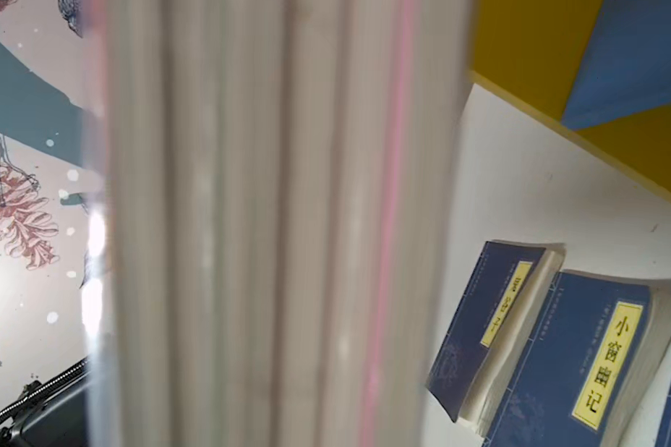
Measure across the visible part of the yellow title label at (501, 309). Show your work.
Real span ≈ 9.1 cm
Edge pixels: (484, 345), (526, 261)
Span in the image = √((526 − 484)² + (345 − 261)²) = 94 px
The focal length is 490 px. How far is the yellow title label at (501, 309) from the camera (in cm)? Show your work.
Depth = focal length × real span ÷ span in the image = 490 × 9.1 ÷ 94 = 47.4 cm
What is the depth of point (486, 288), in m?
0.548
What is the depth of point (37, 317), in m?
0.761
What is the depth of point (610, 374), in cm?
36.4
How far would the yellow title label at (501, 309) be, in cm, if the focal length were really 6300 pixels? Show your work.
Depth = focal length × real span ÷ span in the image = 6300 × 9.1 ÷ 94 = 609.9 cm
